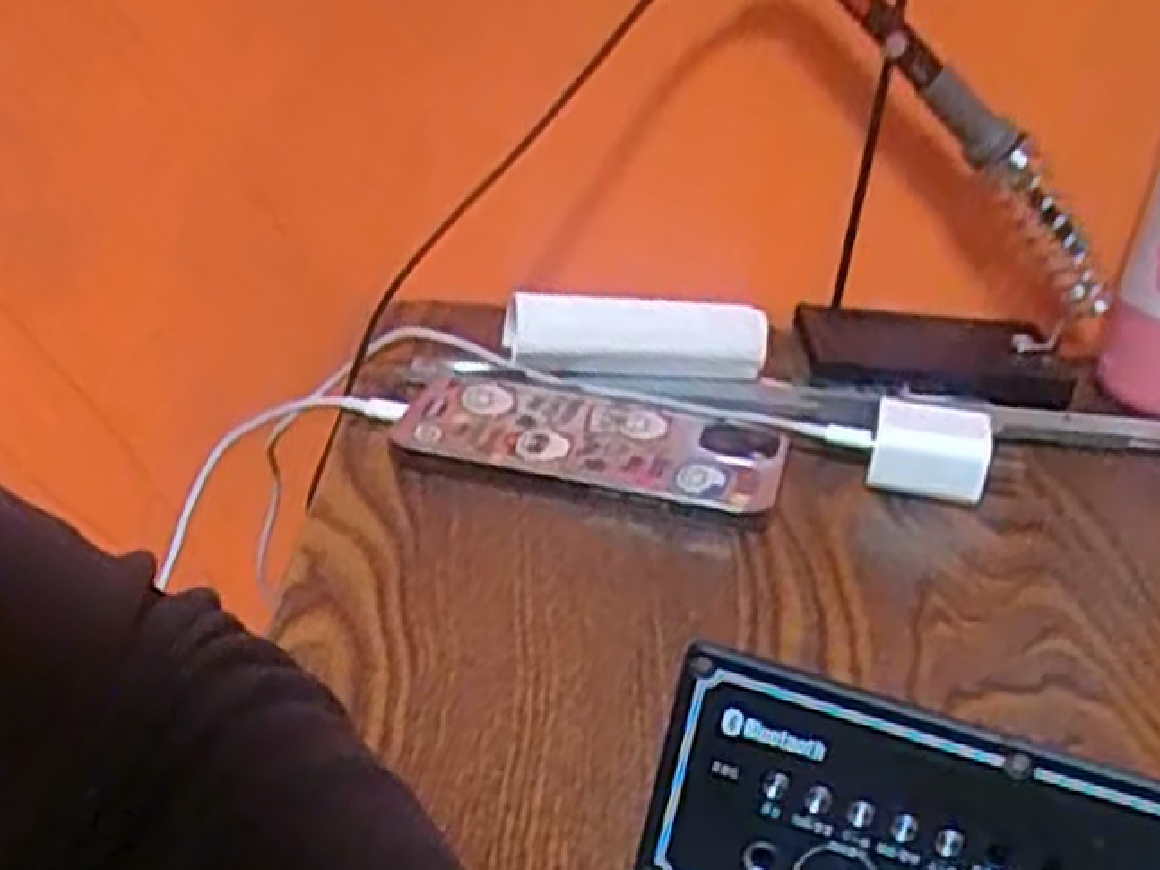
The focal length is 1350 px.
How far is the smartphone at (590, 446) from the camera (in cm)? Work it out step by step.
Edge pixels: (408, 408), (781, 481)
True span across the view ≈ 14.6 cm
Span in pixels = sqrt((781 - 408)^2 + (481 - 408)^2) = 380 px
Depth = focal length * true span / span in pixels = 1350 * 14.6 / 380 = 51.9 cm
